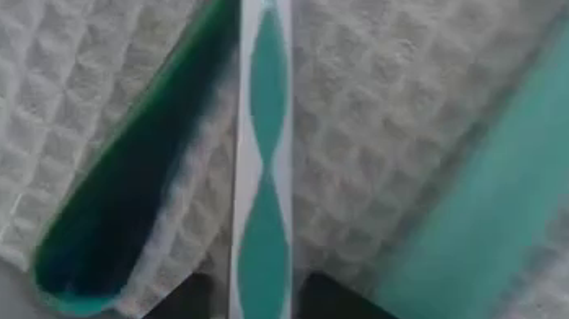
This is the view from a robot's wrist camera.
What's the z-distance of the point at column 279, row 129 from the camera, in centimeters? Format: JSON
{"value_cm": 8.9}
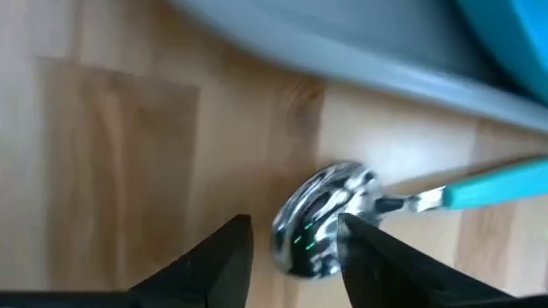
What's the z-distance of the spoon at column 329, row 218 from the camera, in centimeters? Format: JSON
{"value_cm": 10.4}
